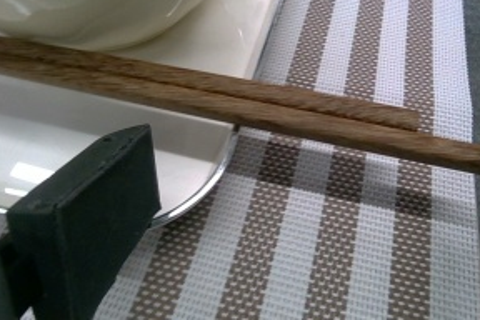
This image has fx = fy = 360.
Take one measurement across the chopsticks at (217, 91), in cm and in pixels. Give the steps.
Real size ~ 1.4 cm
Opposite edges: (212, 119), (221, 76)
Size in pixels = sqrt((221 - 212)**2 + (119 - 76)**2) = 44 px
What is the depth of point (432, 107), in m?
0.133
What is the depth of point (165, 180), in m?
0.114
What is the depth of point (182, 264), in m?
0.102
